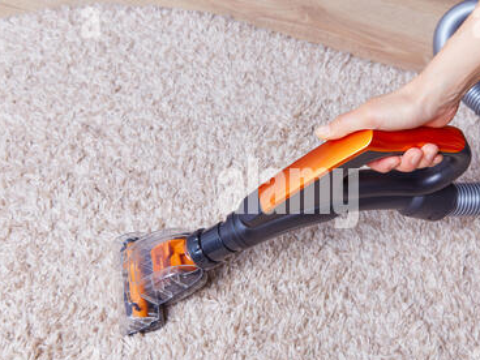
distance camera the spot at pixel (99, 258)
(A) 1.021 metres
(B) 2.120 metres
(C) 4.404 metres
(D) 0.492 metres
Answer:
(A) 1.021 metres
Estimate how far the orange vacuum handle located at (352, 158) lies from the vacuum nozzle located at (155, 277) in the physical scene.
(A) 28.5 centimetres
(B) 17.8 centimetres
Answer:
(A) 28.5 centimetres
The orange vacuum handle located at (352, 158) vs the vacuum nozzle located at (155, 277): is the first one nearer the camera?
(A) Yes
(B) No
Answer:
(A) Yes
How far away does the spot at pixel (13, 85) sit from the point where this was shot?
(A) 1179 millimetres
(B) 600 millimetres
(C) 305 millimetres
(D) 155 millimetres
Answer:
(A) 1179 millimetres
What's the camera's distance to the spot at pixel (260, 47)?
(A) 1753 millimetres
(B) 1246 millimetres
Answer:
(B) 1246 millimetres
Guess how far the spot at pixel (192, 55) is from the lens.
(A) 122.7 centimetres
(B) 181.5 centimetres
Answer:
(A) 122.7 centimetres
